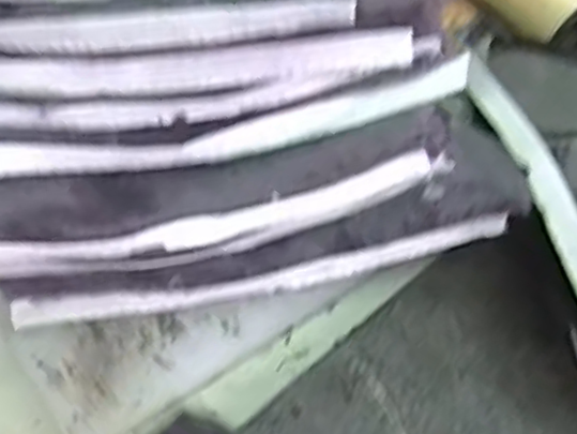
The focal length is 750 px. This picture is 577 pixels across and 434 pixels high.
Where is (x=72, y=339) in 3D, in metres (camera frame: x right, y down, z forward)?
(-0.117, 0.066, 0.396)

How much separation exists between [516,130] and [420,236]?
9.8 cm

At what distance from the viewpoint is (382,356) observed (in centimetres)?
41.9

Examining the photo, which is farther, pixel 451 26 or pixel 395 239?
pixel 451 26

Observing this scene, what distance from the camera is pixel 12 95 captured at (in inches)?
14.16

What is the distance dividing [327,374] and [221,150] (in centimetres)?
13.6

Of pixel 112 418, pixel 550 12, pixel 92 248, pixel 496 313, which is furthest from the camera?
pixel 550 12

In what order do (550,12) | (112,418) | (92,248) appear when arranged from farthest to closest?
(550,12)
(112,418)
(92,248)

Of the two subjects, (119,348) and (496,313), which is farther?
(496,313)

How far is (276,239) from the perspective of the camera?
40.2 cm

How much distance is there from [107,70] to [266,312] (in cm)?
15.5

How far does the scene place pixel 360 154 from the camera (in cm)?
37.4

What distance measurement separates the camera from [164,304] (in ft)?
1.296

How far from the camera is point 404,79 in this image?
400 millimetres

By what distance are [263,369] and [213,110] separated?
0.507ft

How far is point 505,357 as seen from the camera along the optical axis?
16.74 inches

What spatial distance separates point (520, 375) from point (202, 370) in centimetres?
17.7

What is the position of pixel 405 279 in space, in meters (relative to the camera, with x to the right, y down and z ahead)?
(0.071, 0.038, 0.460)

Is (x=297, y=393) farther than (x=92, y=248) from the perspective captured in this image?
Yes

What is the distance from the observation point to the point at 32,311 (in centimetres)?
38.5

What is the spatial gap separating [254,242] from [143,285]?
62mm

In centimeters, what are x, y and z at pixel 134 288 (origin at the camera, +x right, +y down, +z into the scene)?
(-8.0, 3.7, 38.4)

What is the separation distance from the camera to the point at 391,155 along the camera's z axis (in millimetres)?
376
